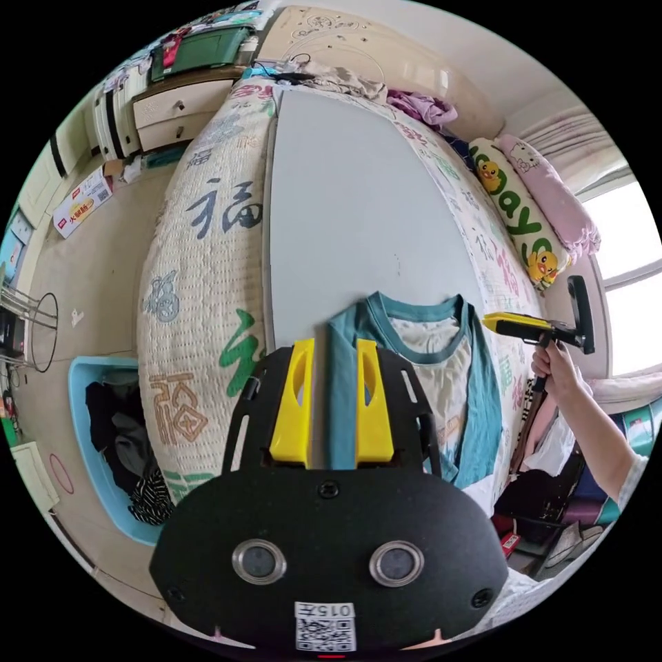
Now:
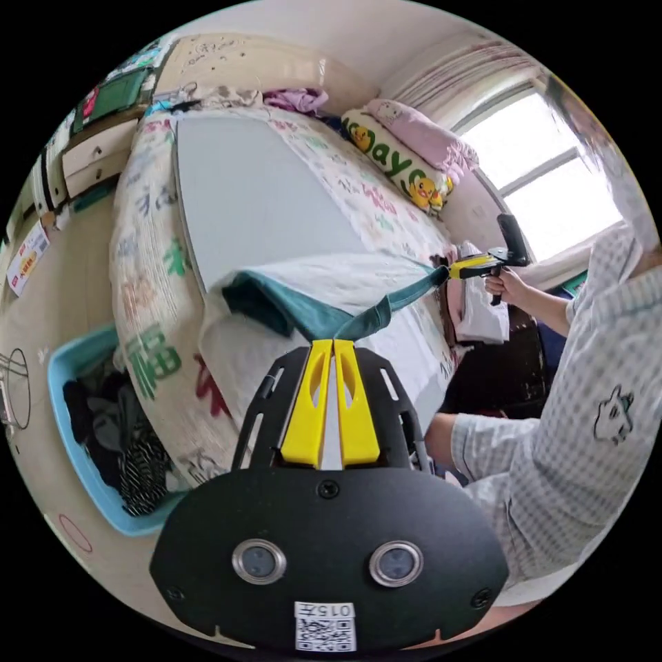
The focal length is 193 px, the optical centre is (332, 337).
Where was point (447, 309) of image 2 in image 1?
[527, 434]
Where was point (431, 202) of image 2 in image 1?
[544, 278]
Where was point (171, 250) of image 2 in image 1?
[234, 346]
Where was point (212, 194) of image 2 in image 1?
[322, 234]
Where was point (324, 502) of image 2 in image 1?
on the gripper
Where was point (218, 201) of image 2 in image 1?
[333, 253]
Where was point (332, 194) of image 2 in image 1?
[473, 264]
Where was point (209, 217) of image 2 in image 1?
[314, 293]
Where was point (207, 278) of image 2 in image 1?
hidden
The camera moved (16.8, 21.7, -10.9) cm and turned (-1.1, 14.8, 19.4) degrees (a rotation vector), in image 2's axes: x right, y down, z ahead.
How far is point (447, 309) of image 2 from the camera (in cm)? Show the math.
Match in image 1: (527, 434)
Lens distortion: too large to triangulate
Depth by eye ≈ 70.3 cm
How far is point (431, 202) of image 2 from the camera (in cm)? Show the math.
Match in image 1: (544, 278)
Lens distortion: too large to triangulate
Depth by eye ≈ 106.1 cm
